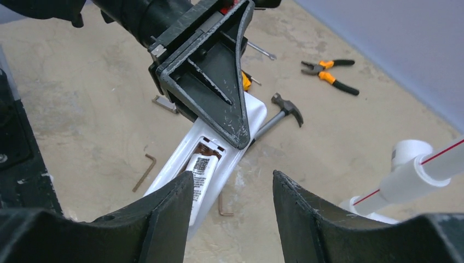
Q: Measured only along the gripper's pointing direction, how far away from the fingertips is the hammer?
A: 0.265m
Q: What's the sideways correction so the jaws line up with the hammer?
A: 0.104m right
